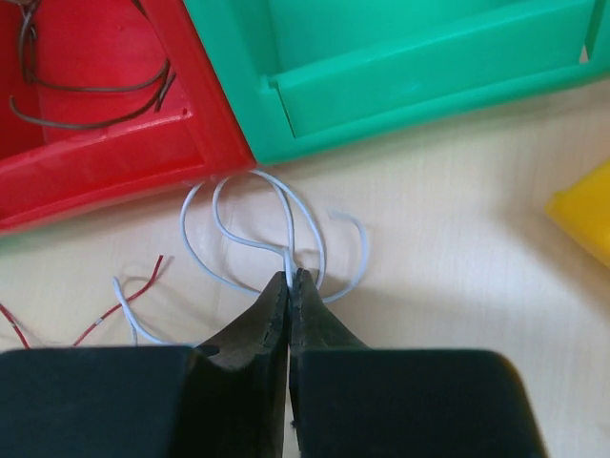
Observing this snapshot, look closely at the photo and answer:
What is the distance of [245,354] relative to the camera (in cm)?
7.2

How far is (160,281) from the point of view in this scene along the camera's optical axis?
0.163m

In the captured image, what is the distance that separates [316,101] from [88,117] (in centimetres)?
12.1

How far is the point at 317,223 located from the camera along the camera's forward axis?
0.502ft

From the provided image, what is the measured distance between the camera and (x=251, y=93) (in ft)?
0.363

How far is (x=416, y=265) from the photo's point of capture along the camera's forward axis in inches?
5.69

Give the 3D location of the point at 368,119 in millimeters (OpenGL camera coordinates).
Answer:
(20, 36, -120)

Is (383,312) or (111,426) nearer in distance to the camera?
(111,426)

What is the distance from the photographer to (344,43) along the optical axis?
0.507 feet

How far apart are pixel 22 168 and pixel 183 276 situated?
6.9cm

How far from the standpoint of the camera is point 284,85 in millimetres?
112

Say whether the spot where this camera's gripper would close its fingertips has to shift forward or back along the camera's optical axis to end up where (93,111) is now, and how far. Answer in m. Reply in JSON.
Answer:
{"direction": "forward", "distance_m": 0.024}

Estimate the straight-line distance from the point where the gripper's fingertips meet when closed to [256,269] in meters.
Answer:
0.017

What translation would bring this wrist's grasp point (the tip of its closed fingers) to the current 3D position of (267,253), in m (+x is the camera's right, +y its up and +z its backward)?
(-0.011, 0.010, -0.007)

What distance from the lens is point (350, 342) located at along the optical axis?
8.2 centimetres

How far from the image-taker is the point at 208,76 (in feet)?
0.352

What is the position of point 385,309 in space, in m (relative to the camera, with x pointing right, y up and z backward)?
(0.030, -0.030, -0.145)

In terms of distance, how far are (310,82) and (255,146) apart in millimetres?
27

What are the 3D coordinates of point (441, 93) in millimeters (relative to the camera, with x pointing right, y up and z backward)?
(42, 42, -115)

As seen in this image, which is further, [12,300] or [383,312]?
[12,300]

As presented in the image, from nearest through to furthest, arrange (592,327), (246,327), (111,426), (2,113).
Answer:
(111,426) < (246,327) < (592,327) < (2,113)

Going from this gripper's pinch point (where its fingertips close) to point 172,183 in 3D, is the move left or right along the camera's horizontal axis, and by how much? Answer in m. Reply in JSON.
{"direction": "left", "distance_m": 0.043}

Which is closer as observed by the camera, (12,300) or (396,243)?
(396,243)

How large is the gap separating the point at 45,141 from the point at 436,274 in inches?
7.36

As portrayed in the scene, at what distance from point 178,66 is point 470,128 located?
107 mm

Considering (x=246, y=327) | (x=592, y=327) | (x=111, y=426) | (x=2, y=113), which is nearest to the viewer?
(x=111, y=426)

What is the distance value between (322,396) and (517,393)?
1.7 centimetres
